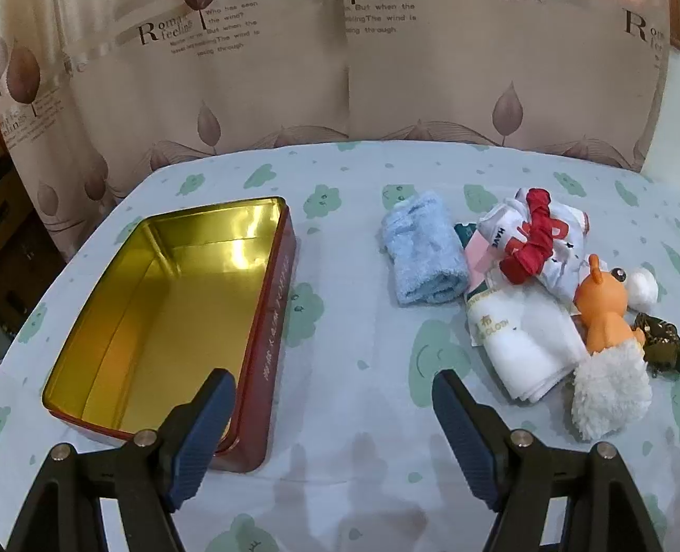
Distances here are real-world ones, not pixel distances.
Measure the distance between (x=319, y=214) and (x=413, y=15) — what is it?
0.966 feet

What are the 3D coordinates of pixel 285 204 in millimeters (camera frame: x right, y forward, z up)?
(-50, 288, 66)

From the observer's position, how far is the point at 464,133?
45.3 cm

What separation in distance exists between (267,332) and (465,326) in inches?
5.71

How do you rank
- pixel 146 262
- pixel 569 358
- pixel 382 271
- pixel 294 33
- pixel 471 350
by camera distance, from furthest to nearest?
pixel 294 33, pixel 146 262, pixel 382 271, pixel 471 350, pixel 569 358

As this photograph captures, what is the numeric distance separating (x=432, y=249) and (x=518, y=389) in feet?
0.394

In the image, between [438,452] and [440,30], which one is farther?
[440,30]

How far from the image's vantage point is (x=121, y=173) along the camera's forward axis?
1.758 feet

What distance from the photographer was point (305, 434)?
18.4 cm

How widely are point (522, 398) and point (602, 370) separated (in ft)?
0.185

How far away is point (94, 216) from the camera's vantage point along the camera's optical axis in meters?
0.629

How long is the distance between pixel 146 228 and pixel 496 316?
1.143 ft

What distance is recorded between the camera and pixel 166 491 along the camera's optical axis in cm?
5.3

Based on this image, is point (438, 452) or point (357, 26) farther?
point (357, 26)

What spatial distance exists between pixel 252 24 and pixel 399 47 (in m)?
0.215

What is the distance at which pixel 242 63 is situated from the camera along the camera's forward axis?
1.318 ft

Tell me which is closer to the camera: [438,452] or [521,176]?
[438,452]

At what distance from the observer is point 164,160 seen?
56.3cm

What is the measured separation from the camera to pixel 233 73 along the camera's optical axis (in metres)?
0.417

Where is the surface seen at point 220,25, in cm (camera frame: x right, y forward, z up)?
(-17.5, 34.6, 37.4)

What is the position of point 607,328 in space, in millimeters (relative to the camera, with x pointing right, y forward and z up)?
(184, 163, -35)

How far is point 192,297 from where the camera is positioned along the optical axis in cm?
28.4

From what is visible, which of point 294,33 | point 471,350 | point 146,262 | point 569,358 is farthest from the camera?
point 294,33
